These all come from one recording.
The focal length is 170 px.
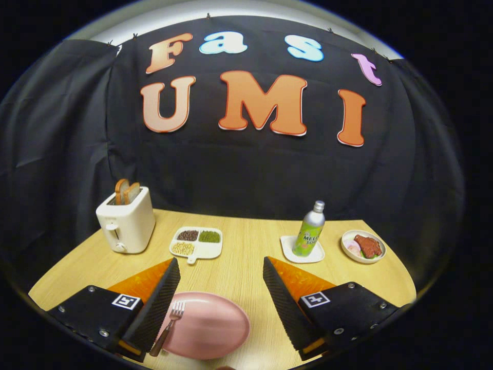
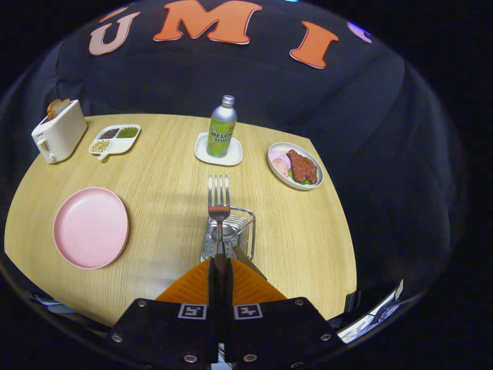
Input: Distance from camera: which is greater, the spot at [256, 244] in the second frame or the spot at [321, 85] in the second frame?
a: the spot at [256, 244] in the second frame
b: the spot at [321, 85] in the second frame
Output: b
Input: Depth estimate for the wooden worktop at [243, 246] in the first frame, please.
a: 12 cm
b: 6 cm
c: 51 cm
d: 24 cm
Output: c
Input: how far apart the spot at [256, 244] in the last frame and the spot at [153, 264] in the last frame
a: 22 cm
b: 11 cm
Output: a
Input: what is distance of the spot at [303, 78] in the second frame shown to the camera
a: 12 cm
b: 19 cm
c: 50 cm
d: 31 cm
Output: c
